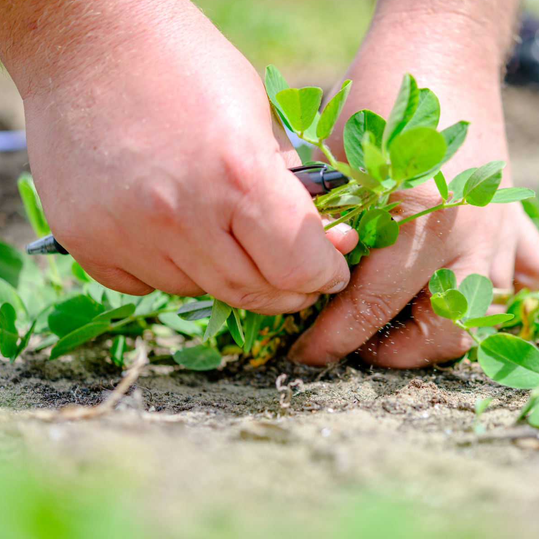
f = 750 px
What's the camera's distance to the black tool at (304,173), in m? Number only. 0.313
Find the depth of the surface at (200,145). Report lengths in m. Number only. 0.286
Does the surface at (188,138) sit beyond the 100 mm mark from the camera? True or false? true
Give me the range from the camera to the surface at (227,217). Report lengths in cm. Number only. 29.1
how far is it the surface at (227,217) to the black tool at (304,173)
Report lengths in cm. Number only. 4.1
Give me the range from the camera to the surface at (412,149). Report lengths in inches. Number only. 10.9
